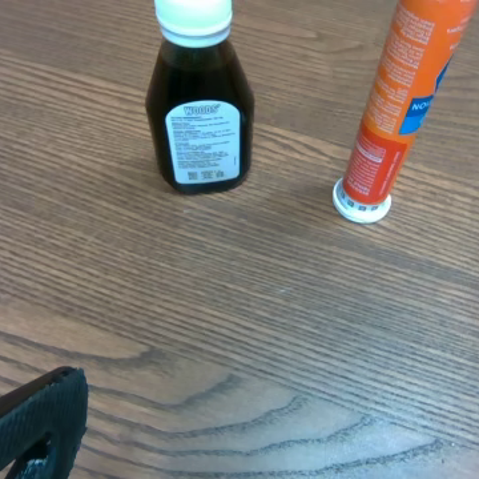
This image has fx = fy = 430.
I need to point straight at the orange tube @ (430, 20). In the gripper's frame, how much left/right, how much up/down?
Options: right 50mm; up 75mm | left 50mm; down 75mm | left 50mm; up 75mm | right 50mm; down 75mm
right 50mm; up 75mm
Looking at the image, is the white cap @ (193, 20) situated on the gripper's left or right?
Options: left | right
left
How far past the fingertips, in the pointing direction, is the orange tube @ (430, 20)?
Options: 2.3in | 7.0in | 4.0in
4.0in
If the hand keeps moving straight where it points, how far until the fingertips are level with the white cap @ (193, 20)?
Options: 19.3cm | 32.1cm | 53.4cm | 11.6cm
11.6cm
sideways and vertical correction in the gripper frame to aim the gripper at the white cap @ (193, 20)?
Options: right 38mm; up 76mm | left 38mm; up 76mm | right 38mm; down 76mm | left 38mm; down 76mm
left 38mm; up 76mm
